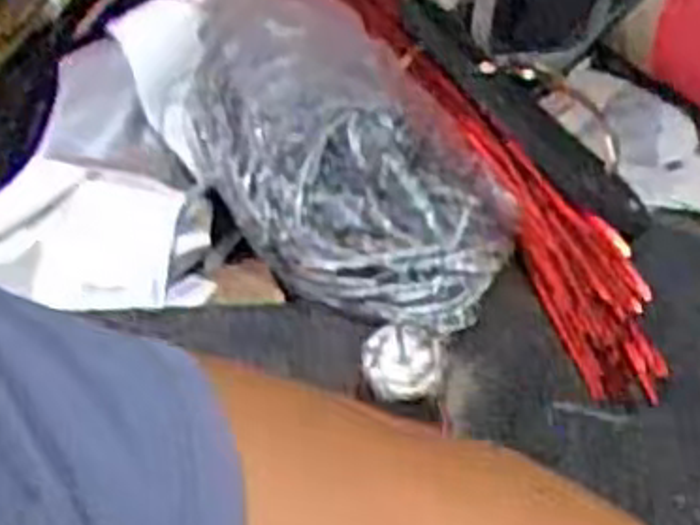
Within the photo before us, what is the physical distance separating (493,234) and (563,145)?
122 millimetres

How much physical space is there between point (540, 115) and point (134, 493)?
2.691ft

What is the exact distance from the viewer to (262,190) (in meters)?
0.94

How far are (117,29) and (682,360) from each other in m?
0.54

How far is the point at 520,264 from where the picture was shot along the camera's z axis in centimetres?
95.9

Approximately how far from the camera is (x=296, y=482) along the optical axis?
302 millimetres

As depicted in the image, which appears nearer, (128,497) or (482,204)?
(128,497)

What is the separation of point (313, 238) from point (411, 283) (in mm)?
80

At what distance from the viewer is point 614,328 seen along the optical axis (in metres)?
0.93

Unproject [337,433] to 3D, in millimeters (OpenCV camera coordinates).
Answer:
(-3, 43, 311)

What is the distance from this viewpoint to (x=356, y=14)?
1.05 metres

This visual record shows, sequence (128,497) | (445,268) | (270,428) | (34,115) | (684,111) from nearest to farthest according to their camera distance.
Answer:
(128,497) → (270,428) → (445,268) → (34,115) → (684,111)

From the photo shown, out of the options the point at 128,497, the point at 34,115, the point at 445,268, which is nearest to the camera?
the point at 128,497

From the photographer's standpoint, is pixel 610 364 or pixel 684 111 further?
pixel 684 111

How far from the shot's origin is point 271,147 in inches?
37.09

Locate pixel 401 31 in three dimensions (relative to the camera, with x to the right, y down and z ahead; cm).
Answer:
(4.3, -19.3, 104.6)

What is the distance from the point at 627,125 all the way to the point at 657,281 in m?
0.19

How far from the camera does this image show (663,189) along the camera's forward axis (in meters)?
1.04

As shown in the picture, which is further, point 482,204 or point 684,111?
point 684,111

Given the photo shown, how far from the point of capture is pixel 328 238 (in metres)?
0.92

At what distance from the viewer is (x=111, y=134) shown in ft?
3.23

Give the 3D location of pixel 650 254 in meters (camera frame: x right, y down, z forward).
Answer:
(0.248, -0.006, 1.019)

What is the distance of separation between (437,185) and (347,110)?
91 millimetres
